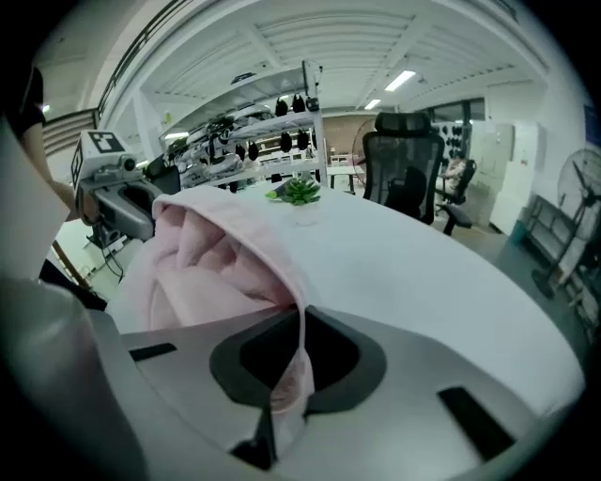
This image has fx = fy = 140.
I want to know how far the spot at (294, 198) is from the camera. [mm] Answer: The depth is 237 mm.
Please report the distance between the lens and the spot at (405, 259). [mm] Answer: The spot at (405, 259) sits about 162 mm away.
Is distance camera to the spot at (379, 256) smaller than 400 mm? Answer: yep
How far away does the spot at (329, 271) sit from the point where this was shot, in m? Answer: 0.170 m.
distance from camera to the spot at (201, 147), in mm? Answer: It's 1121 mm away.
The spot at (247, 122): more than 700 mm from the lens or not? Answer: yep
